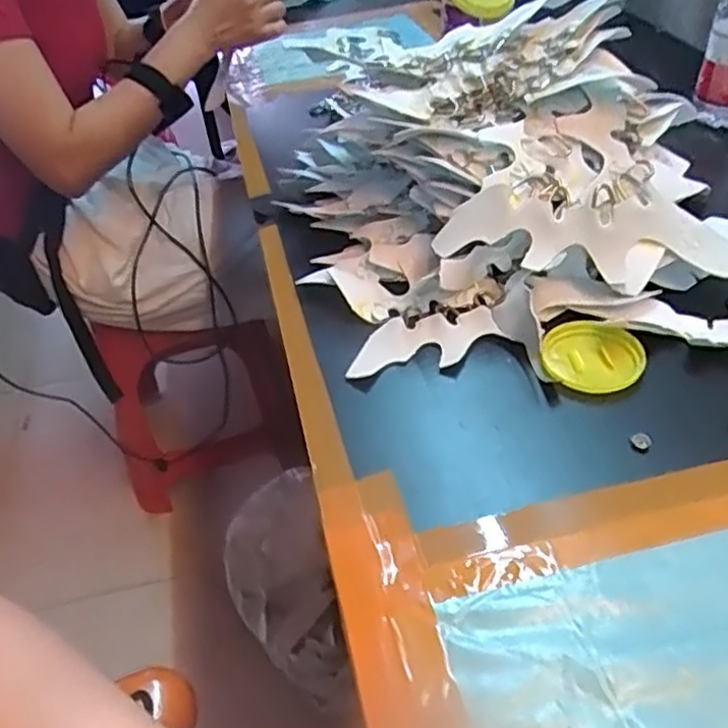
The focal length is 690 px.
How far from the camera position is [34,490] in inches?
58.42

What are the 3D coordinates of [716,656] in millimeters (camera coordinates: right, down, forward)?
(164, 136, 322)

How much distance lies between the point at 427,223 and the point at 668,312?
7.67 inches

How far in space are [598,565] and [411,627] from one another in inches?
4.05

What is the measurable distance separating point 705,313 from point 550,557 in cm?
24.3

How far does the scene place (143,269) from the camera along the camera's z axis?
97.9cm

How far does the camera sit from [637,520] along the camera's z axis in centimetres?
37.9

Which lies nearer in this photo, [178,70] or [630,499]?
[630,499]

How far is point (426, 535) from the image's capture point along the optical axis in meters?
0.383

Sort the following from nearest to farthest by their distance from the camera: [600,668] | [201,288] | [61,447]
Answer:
1. [600,668]
2. [201,288]
3. [61,447]

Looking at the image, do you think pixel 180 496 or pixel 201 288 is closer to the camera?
pixel 201 288

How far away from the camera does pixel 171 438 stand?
165.7 centimetres

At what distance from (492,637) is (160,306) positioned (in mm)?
785

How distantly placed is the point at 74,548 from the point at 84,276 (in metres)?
0.670

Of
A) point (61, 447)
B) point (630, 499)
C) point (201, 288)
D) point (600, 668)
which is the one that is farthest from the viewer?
point (61, 447)

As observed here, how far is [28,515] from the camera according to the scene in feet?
4.781

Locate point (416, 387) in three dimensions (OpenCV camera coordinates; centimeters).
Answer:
(3.6, 1.6, 47.1)

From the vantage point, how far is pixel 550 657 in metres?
0.326

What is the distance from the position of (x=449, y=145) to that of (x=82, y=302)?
70.7 centimetres

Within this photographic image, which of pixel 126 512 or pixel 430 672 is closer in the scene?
pixel 430 672

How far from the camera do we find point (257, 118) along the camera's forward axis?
873 millimetres

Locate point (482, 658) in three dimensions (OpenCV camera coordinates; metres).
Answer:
(0.056, 0.141, 0.329)

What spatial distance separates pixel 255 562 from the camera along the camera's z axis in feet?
3.256
